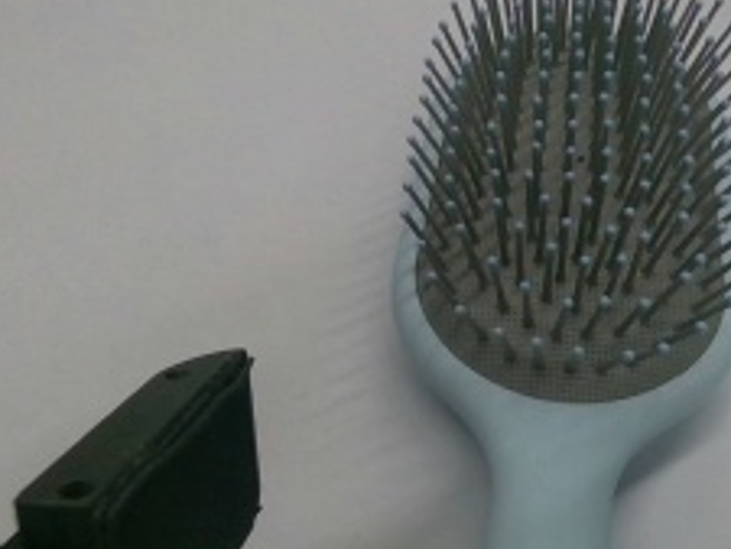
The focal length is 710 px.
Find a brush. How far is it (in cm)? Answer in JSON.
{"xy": [589, 235], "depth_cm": 11.7}
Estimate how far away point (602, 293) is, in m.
0.12
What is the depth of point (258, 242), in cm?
17.1
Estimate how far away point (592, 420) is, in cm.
13.0
